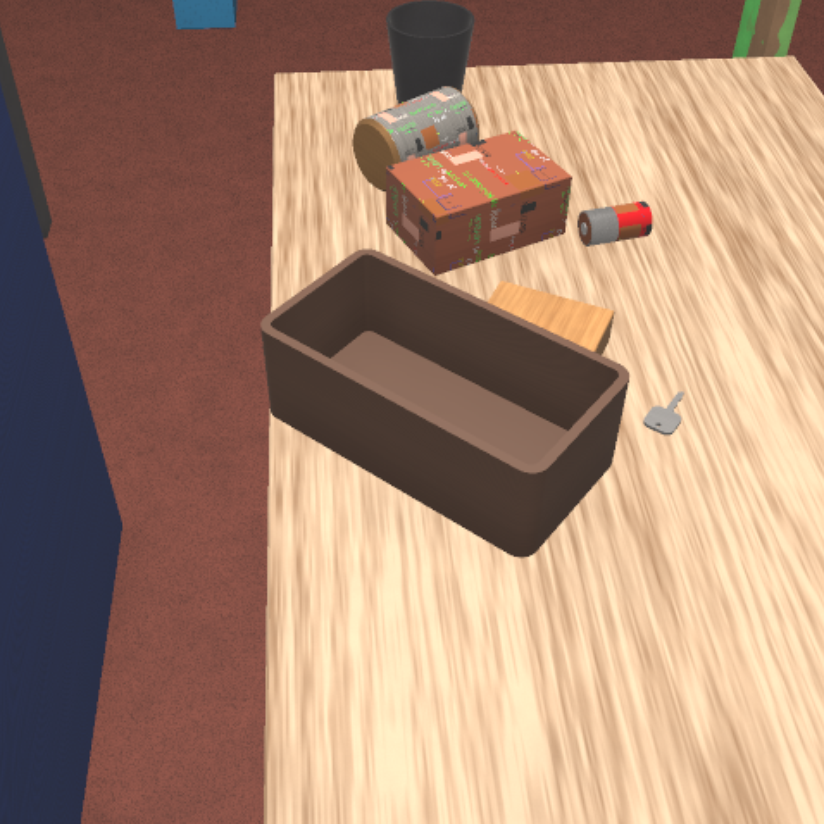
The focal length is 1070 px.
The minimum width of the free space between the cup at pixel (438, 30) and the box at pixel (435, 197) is 12 cm.
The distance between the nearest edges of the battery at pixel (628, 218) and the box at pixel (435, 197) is 1 cm.
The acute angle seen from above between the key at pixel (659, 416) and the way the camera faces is 34°.
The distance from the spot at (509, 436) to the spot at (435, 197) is 25 cm.
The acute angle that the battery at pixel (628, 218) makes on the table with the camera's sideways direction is 16°.
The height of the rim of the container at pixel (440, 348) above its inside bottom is 8 cm.
